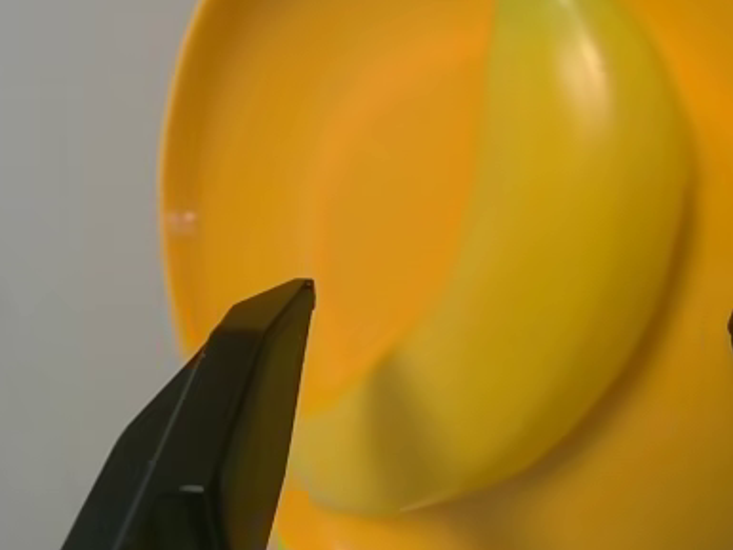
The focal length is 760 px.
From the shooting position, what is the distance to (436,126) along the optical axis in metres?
0.154

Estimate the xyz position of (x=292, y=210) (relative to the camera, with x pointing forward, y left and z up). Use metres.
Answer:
(0.184, 0.017, 0.015)

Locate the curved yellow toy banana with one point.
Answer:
(518, 280)

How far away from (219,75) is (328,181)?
0.109 feet

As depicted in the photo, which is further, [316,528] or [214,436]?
[316,528]

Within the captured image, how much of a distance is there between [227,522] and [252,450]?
0.011 meters

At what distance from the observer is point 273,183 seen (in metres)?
0.183

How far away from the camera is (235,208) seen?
18.7 cm

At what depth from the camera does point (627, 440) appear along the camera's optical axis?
14.6cm

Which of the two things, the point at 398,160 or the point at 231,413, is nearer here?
the point at 231,413

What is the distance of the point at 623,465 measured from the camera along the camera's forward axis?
148 mm

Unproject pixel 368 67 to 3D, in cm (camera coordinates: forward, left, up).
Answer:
(15.9, -0.1, 4.3)

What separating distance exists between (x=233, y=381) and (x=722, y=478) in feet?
0.315

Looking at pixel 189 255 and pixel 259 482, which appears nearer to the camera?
pixel 259 482

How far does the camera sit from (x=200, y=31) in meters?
0.166

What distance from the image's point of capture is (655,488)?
14.5cm

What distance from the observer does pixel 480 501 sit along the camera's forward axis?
17.5 centimetres

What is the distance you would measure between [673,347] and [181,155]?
0.118 meters
